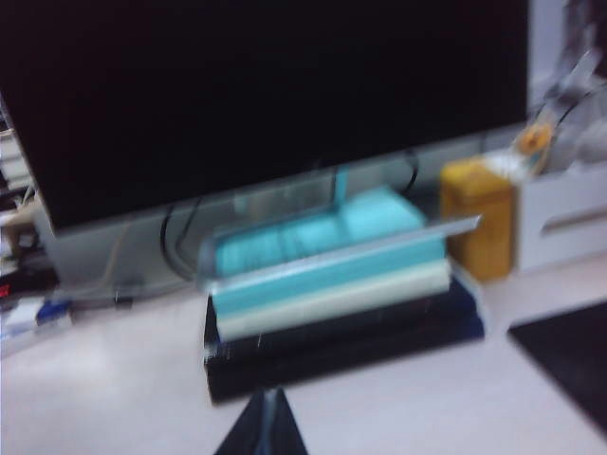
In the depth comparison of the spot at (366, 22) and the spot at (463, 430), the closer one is the spot at (463, 430).
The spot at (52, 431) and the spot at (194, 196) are 280 millimetres apart.
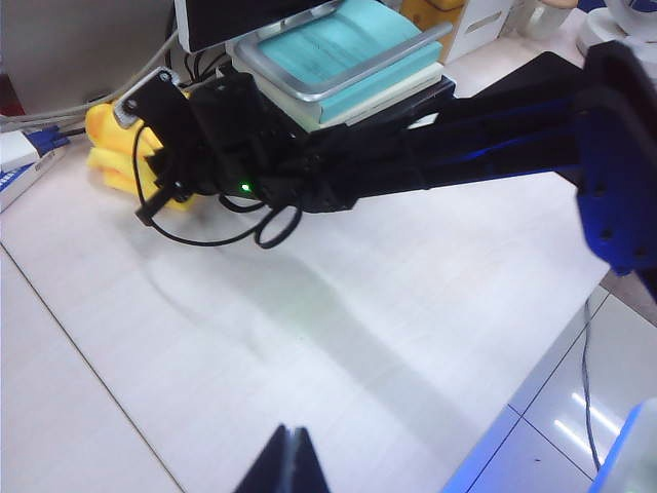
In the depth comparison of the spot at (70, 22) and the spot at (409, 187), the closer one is the spot at (409, 187).
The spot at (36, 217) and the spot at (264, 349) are 293 millimetres apart.
